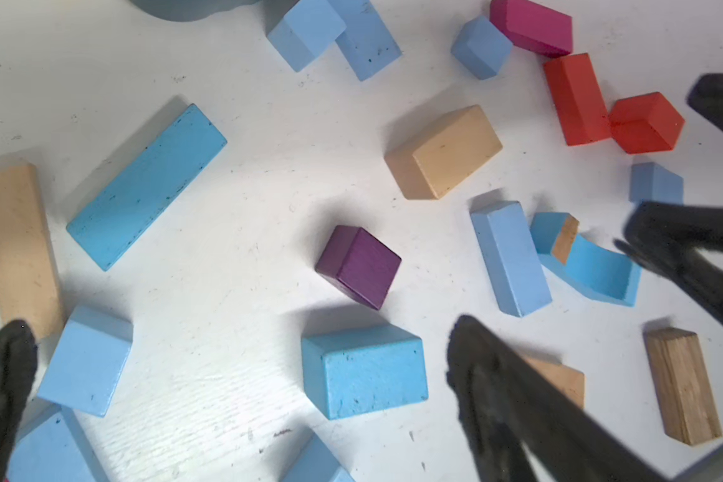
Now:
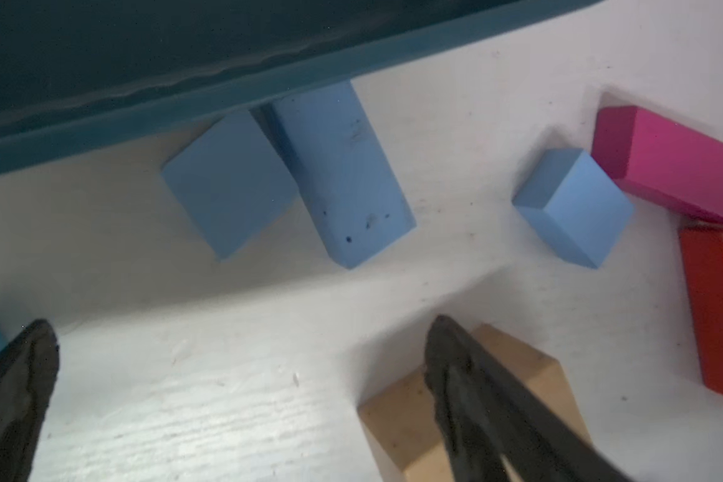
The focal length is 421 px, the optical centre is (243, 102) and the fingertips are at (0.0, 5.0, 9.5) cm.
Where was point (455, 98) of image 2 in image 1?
out of view
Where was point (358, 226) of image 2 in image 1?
[373, 53]
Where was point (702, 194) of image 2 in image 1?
[548, 37]
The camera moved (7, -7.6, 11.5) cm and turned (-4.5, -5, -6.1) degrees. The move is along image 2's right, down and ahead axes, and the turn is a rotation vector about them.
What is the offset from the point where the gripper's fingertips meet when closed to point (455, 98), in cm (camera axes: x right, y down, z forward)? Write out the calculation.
Match in image 1: out of view, so can't triangulate
Depth ≈ 16.5 cm
Right of the camera = (x - centre x) * depth / focal length = (455 - 243) * 16.5 / 421 = 8.3 cm
Down from the camera = (y - centre y) * depth / focal length = (98 - 102) * 16.5 / 421 = -0.2 cm
Offset = (right, down, depth) - fingertips = (8.3, -0.2, 16.5) - (0.0, 5.0, 9.5) = (8.3, -5.2, 7.0) cm
Between the fingers? no
